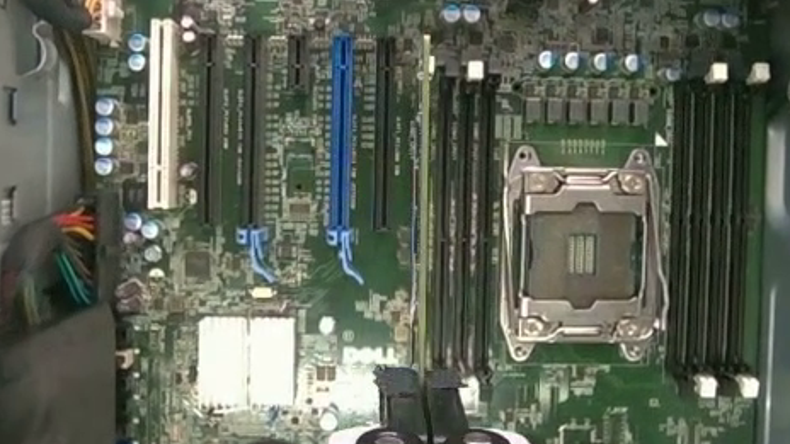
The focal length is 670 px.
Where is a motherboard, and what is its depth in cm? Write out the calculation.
Pixel: (433, 157)
Opposite edges: (121, 195), (759, 201)
Size in pixels = √((759 − 121)² + (201 − 195)²) = 638 px
True size ≈ 30.7 cm
Depth = focal length × true size / size in pixels = 670 × 30.7 / 638 = 32.2 cm
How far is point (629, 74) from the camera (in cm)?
32.0
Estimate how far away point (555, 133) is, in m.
0.322
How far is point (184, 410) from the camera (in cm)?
31.9
